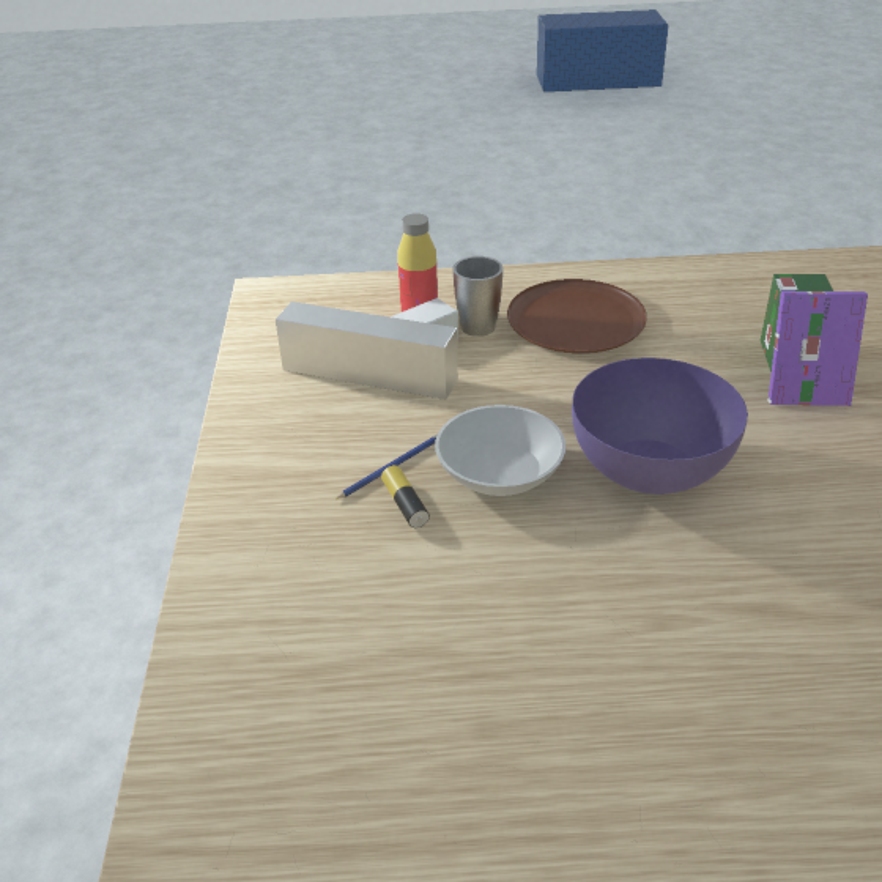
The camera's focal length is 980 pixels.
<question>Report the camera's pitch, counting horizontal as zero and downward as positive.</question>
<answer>38 degrees</answer>
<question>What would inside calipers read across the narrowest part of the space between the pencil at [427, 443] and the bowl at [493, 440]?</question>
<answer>0.024 meters</answer>
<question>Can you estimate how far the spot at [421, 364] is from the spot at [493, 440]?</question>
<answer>0.119 meters</answer>
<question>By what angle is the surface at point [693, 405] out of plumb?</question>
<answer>28 degrees</answer>
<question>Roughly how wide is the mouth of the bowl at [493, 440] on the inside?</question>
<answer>0.118 meters</answer>
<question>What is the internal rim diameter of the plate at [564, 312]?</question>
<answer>0.162 meters</answer>
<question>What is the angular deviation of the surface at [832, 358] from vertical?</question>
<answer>17 degrees</answer>
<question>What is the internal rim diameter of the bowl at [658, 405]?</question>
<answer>0.157 meters</answer>
